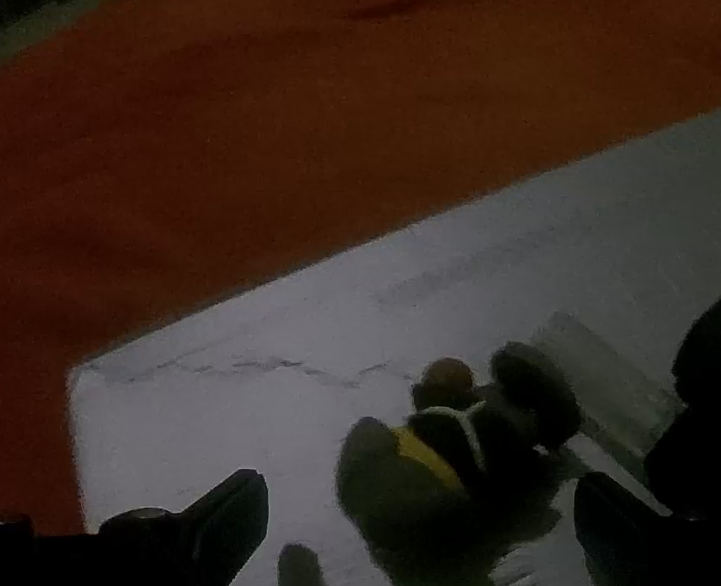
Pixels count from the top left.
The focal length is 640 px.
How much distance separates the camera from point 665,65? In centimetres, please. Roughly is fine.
31
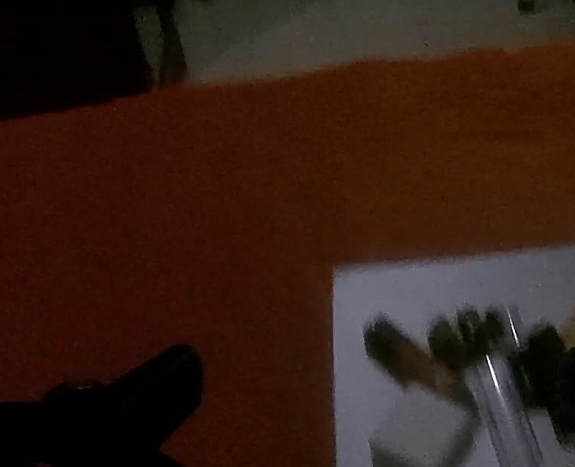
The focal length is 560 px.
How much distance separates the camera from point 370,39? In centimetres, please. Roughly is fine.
183
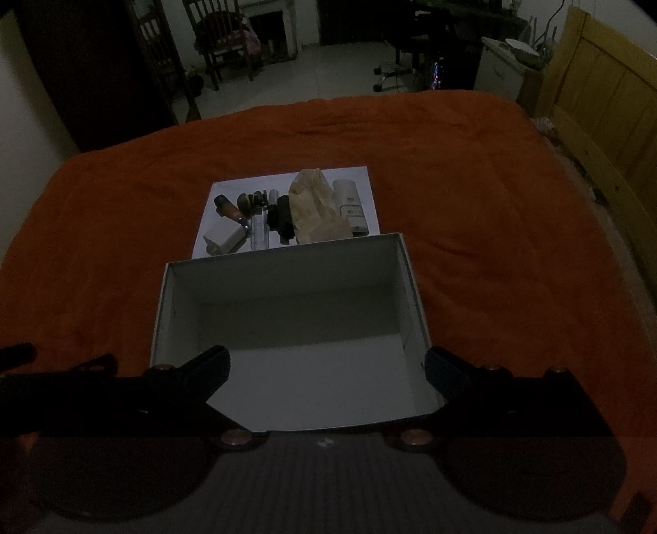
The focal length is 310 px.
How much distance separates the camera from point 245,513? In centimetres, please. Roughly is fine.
4
